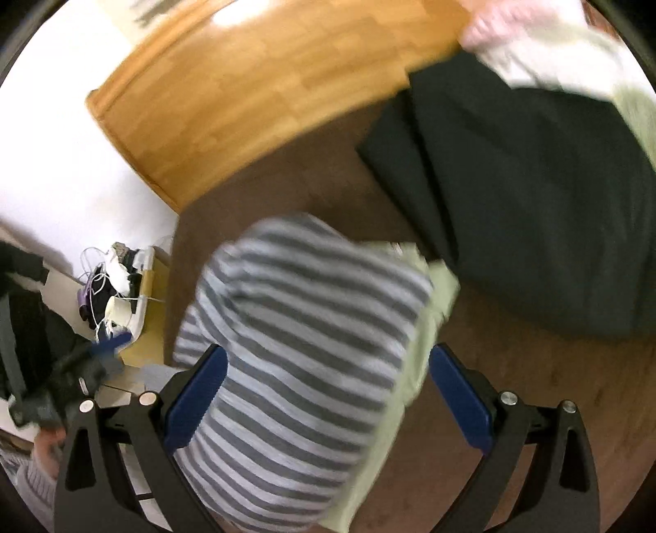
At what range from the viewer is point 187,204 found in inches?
23.96

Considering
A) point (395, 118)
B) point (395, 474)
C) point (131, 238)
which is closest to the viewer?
point (395, 474)

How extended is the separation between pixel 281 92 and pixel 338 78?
13.5 cm

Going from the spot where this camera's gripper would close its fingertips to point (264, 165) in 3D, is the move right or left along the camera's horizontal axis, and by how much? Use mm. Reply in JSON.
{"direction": "left", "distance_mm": 150}

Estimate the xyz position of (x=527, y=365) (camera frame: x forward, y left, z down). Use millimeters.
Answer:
(200, -223, 103)

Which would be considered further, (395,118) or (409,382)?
(395,118)

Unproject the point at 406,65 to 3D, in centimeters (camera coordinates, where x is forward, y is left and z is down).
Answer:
(43.2, -19.1, -49.8)

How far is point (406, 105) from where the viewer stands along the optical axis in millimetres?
368

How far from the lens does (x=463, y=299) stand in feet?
0.872

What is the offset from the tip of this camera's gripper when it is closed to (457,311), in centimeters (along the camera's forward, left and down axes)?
(13.4, -15.1, 0.9)

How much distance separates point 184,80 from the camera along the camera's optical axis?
0.374m

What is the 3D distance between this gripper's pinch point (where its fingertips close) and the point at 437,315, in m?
0.174

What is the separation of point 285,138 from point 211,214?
10.26 inches

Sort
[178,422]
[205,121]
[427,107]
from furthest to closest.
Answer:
[205,121], [427,107], [178,422]

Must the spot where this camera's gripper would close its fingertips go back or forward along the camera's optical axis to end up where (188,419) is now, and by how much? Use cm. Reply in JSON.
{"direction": "back", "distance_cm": 6.1}

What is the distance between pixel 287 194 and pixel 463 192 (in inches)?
12.92

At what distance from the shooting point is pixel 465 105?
0.792 ft

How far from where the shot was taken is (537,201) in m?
0.201

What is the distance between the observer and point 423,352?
0.239 metres

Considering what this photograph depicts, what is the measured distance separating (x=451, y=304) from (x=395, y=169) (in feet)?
0.693

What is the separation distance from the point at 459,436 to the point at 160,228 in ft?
3.410

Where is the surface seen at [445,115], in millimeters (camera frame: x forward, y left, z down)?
(265, -160, -212)

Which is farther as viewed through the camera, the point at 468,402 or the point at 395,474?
the point at 395,474

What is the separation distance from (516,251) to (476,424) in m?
0.236

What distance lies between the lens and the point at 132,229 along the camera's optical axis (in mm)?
748

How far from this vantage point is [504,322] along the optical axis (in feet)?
0.764

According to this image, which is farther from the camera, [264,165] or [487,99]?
[264,165]
